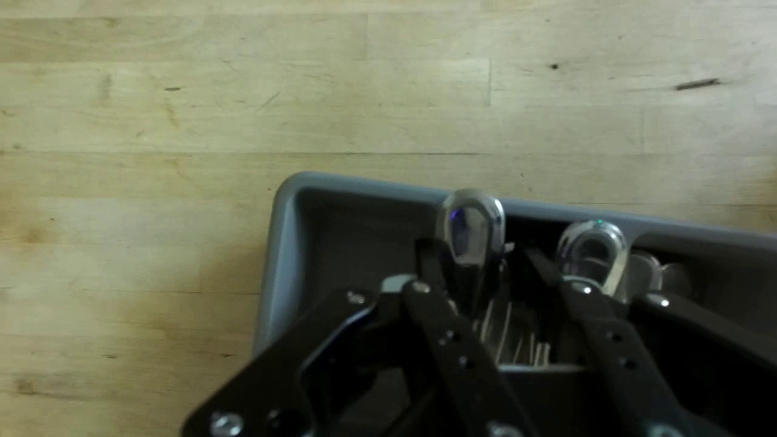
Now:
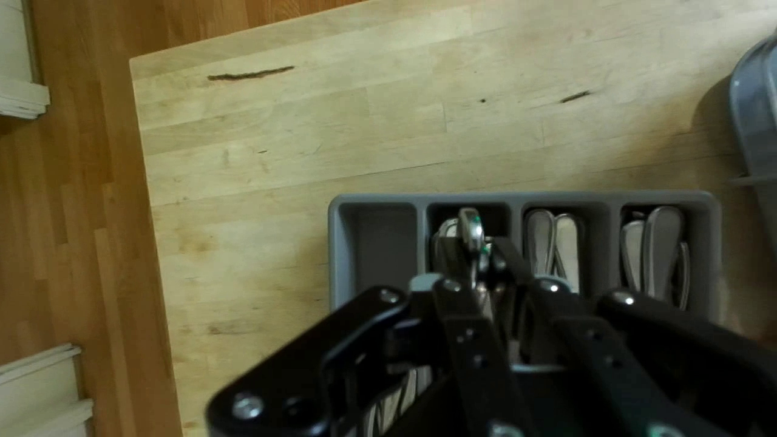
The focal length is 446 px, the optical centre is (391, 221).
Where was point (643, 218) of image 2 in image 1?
out of view
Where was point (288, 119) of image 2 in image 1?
[228, 43]
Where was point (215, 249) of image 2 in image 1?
[55, 242]
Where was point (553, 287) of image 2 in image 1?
on the gripper
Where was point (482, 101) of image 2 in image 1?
[553, 66]
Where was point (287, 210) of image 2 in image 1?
[199, 193]
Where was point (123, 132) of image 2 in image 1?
hidden
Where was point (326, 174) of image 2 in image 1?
[278, 143]
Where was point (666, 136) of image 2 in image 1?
out of view
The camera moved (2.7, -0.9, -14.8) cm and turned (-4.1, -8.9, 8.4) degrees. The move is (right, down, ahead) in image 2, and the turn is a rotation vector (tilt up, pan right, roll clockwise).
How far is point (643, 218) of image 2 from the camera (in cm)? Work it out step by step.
Match in image 1: out of view, so can't triangulate
Depth by eye ≈ 29.9 cm
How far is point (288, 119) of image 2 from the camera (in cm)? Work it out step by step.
Match in image 1: (228, 43)
Lens distortion: small
Without the rotation = (228, 43) rotated by (4.1, 8.9, -8.4) degrees = (274, 35)
Shift in y = 35 − 119 = -84 px
Pixels from centre = 35 − 221 = -186 px
Depth = (focal length × move down − pixels from centre × move ahead) / shift = (446 × (-0.9) − (-186) × (-14.8)) / (-84) = (-401.4 − 2752.8) / (-84) = -3154.2 / (-84) = 37.5 cm
